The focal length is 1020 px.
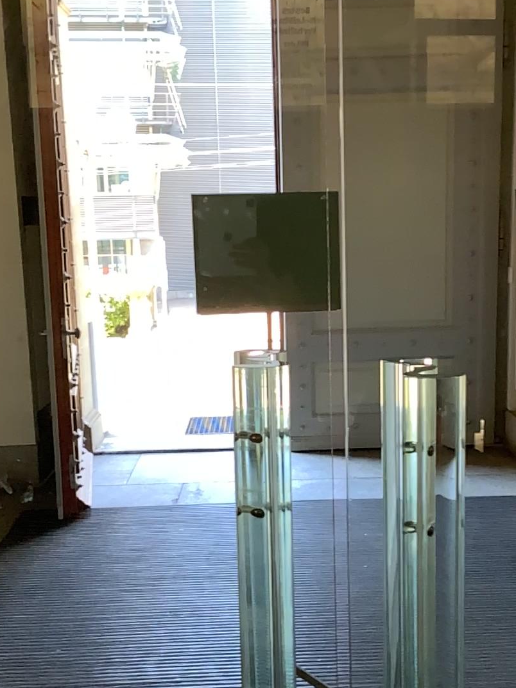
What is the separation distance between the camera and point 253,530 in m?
1.62

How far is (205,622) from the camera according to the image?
438 cm

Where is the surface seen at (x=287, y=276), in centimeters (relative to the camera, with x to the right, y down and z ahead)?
(10, -23, 349)

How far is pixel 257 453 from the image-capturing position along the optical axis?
1.59 meters

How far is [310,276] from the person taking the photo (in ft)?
11.4

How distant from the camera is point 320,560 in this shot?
4.94 metres

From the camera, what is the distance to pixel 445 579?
137 cm

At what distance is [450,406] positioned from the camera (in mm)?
1435

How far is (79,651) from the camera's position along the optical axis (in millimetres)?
4086

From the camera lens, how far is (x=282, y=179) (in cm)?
168
